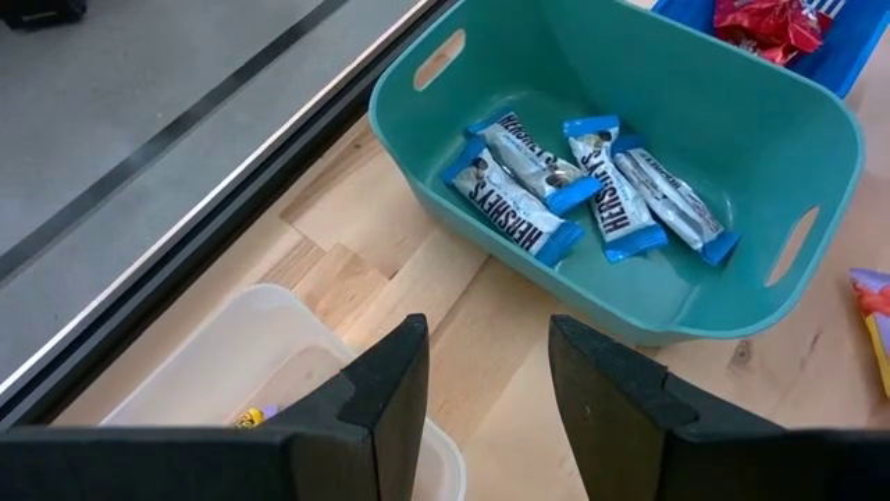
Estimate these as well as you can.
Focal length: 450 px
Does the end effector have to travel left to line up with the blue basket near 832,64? No
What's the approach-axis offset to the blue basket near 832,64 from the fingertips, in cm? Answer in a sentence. In the pointing direction, the distance still to close between the jaws and the blue basket near 832,64 is 20.1 cm.
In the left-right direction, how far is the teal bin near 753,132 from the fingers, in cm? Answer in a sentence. I need to move sideways to line up with the teal bin near 753,132, and the move is 15.0 cm to the right.
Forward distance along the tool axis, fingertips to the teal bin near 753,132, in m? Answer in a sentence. The forward distance from the fingertips along the gripper's axis to the teal bin near 753,132 is 0.148 m.
